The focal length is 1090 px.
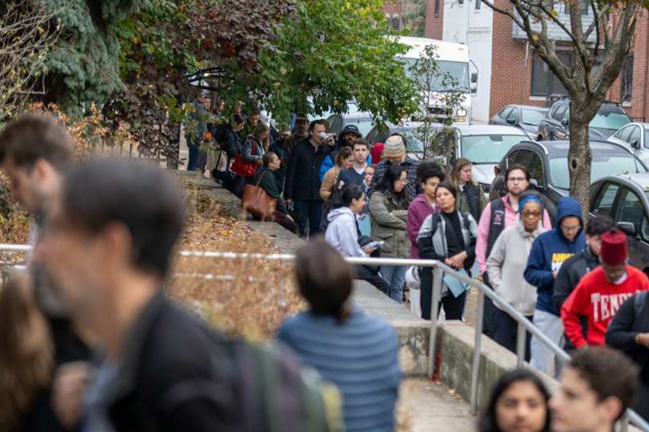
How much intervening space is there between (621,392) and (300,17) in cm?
1258

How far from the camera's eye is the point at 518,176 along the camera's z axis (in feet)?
29.8

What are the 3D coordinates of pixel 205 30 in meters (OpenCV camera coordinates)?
(-1.57, -2.44, 14.40)

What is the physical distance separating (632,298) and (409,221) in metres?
3.64

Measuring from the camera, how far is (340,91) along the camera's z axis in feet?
53.1

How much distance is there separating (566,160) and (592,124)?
1732cm

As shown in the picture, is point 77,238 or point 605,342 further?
point 605,342

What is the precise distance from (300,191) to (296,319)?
1149 cm

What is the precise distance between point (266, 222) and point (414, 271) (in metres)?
5.40

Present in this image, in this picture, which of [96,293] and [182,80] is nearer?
[96,293]

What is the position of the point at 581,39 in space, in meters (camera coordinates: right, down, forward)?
(3.56, -2.45, 15.01)

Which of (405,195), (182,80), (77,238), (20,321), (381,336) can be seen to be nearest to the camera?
(77,238)

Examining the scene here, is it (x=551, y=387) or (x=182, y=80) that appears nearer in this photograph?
(x=551, y=387)

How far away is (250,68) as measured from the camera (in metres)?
14.5

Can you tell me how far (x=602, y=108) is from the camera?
109ft

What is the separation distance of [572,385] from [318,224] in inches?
466

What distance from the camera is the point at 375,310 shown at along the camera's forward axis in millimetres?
8626

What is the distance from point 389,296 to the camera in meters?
9.89

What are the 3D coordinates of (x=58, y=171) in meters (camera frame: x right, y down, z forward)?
(-0.92, -0.15, 3.80)

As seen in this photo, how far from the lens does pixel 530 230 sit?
27.1ft

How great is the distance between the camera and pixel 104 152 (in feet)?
38.6

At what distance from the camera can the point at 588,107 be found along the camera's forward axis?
1463 centimetres

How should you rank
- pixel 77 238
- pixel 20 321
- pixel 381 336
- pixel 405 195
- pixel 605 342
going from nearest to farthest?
pixel 77 238
pixel 20 321
pixel 381 336
pixel 605 342
pixel 405 195
